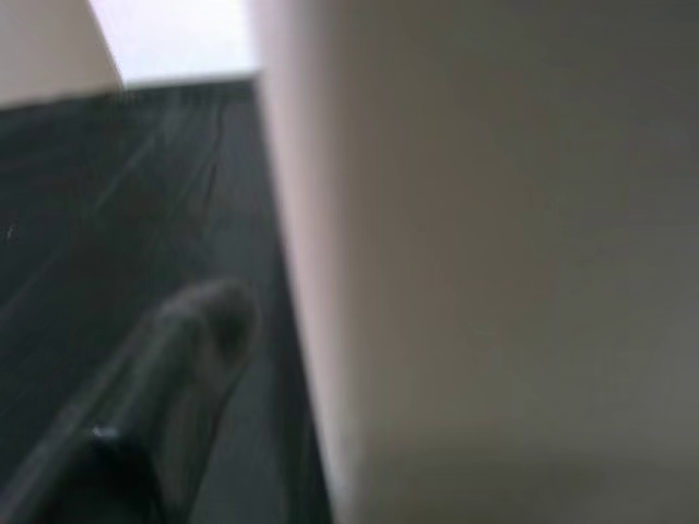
Operator: Point (x=482, y=484) to the panel located at (x=492, y=263), how far?
A) 16 mm
B) 35 mm
C) 8 mm
Robot: B
Operator: Please determine how far apart point (x=437, y=331) and point (x=419, y=464) are.
A) 13 mm
B) 23 mm
C) 7 mm
Robot: B
Operator: Could you estimate how far the panel located at (x=492, y=263) is from the camera?
A) 57 mm
B) 23 mm
C) 15 mm
D) 36 mm
Robot: A
Operator: How far off is point (x=595, y=304) from whoever took this picture?
A) 29 mm
B) 54 mm
C) 8 mm
D) 15 mm
Robot: B
Operator: distance from camera to point (x=482, y=484)?
A) 35 mm
B) 67 mm
Robot: B
